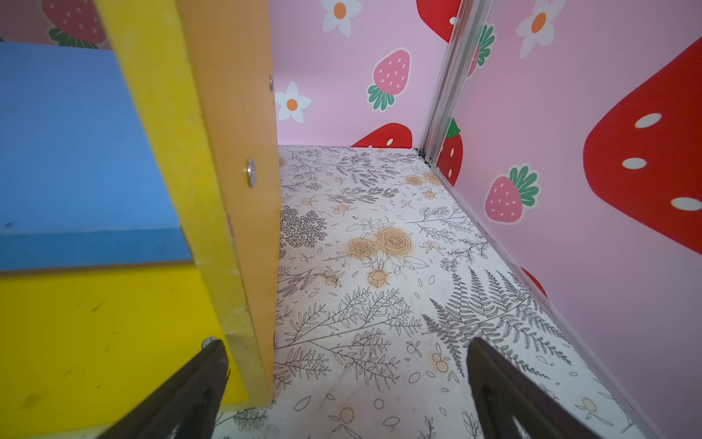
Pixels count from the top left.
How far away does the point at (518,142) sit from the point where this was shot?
0.322 m
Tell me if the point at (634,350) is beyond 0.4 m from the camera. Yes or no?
No
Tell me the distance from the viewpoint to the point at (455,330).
0.210 m
